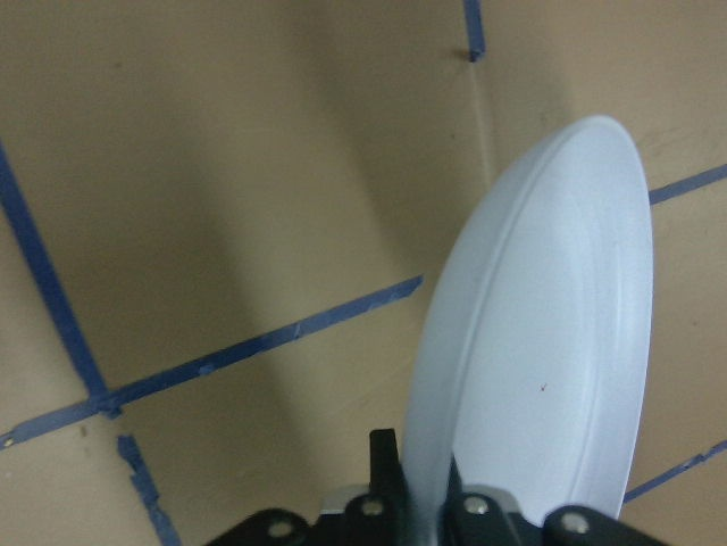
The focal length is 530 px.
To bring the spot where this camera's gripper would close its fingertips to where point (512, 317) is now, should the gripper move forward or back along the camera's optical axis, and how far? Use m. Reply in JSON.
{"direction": "forward", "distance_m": 0.042}

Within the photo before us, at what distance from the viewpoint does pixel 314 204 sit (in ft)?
0.887

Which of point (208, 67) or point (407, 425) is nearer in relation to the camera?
point (407, 425)

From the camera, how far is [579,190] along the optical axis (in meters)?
0.203

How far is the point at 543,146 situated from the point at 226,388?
0.194 meters

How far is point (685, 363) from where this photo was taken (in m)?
0.390

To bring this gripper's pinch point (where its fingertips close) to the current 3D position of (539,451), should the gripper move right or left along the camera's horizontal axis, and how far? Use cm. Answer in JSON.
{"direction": "right", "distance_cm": 6.3}

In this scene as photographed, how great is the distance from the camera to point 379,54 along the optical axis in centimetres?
26.8

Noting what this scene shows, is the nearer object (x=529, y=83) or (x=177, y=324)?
(x=177, y=324)

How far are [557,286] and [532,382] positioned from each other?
0.042 m

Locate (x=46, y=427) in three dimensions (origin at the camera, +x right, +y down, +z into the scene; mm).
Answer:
(-149, 71, 244)

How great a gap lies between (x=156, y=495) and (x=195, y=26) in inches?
9.01

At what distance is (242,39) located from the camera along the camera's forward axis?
0.244 meters

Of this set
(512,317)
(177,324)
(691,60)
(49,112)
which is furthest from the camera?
(691,60)

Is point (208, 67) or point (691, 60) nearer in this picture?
point (208, 67)

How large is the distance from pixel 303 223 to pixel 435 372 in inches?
6.15

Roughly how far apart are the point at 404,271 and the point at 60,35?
0.193 m

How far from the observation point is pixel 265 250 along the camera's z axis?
0.267 meters

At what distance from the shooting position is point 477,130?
29.2cm

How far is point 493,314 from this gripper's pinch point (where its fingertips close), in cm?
6.3

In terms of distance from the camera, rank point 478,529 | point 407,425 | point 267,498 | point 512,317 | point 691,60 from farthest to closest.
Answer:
point 691,60, point 267,498, point 512,317, point 407,425, point 478,529

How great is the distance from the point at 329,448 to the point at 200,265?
127 millimetres

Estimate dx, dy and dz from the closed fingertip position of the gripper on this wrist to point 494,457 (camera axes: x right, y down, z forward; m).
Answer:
(0.038, 0.015, 0.049)

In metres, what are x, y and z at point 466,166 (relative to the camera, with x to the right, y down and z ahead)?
(0.055, -0.060, 0.293)

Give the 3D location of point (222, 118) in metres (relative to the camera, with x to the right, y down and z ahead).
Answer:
(-0.068, -0.073, 0.248)

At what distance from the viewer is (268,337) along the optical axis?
0.276 m

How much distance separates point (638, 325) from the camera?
0.823ft
